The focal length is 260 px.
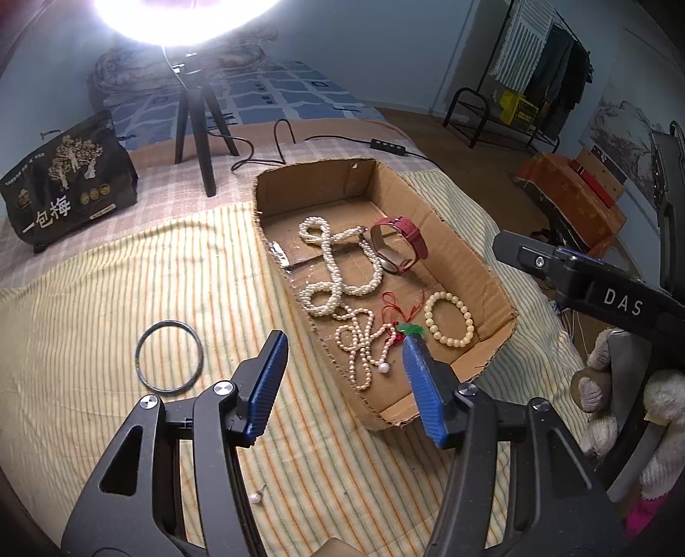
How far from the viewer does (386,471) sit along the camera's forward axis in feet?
0.548

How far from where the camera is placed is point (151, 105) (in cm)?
55.2

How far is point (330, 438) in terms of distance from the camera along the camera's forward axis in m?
0.179

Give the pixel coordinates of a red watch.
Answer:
(405, 242)

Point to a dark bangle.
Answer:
(169,362)

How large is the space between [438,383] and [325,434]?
145 mm

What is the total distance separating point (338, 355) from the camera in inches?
8.56

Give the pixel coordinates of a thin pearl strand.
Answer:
(360,347)

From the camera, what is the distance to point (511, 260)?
127mm

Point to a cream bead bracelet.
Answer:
(450, 319)

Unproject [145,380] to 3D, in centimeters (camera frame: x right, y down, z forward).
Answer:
(-17.3, 9.6, 16.8)

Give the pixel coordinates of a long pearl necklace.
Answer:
(334, 266)

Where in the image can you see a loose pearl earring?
(256, 497)

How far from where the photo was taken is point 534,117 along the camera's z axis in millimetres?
1524

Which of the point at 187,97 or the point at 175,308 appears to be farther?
the point at 187,97

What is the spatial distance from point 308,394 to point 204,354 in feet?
0.315

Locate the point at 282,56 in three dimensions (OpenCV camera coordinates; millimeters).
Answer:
(-354, -1257, 1144)

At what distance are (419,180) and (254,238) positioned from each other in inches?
11.32

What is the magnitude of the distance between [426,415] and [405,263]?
213 millimetres

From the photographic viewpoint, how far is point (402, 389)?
0.683ft

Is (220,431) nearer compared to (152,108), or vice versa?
(220,431)

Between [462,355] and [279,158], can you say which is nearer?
[462,355]

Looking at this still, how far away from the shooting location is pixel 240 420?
0.211 feet
